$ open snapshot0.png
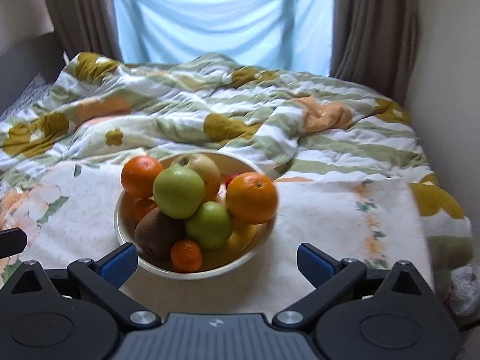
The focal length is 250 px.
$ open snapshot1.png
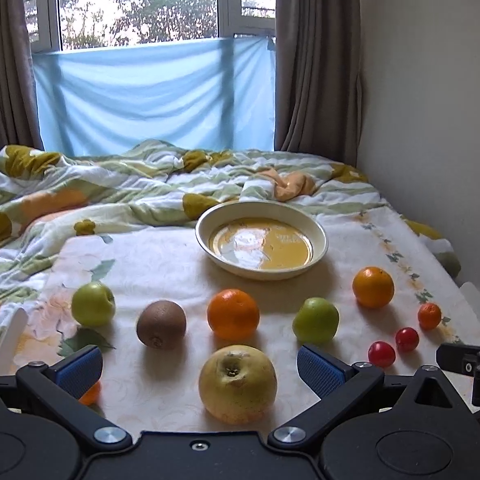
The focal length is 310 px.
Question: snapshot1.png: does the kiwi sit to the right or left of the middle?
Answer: Left.

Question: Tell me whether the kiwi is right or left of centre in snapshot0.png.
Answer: Left.

